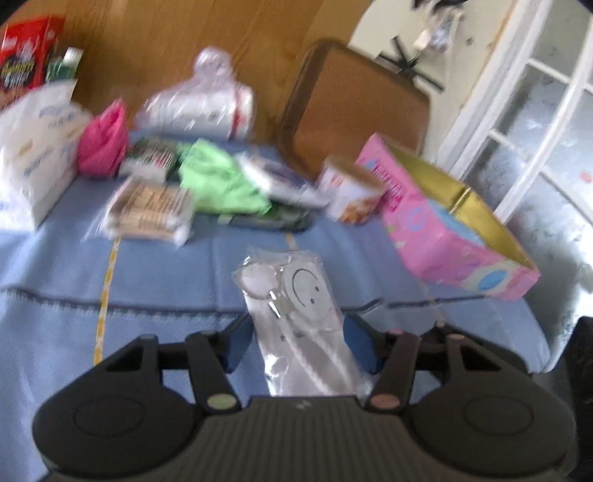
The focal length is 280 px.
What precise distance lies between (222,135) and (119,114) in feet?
0.635

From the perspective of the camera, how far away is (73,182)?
0.192 m

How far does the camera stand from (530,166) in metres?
0.453

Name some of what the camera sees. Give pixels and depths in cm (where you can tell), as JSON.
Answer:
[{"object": "white tissue pack", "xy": [33, 156]}, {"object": "blue cloth", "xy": [156, 274], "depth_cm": 17.2}, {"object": "pink box", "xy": [456, 230]}, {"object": "white pouch", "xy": [297, 319]}, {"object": "green cloth", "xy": [219, 182], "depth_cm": 25.6}, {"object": "paper cup", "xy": [350, 195], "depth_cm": 30.0}]

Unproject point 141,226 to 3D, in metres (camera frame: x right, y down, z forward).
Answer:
(-0.118, -0.020, 0.176)

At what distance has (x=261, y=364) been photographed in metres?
0.151

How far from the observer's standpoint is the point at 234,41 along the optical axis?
1.135 feet

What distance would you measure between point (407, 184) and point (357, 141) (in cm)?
22.9

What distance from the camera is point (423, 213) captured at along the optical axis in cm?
29.1

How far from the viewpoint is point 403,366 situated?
7.3 centimetres

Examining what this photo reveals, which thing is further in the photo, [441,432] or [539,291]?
[539,291]

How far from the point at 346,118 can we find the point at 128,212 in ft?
1.425

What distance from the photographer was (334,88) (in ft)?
1.425

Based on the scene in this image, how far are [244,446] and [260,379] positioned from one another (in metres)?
0.105

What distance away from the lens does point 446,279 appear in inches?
11.89

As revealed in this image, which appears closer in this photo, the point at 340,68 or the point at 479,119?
the point at 340,68

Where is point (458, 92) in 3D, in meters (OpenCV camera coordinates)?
(0.416, -0.434, 0.560)

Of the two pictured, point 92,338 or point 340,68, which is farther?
point 340,68
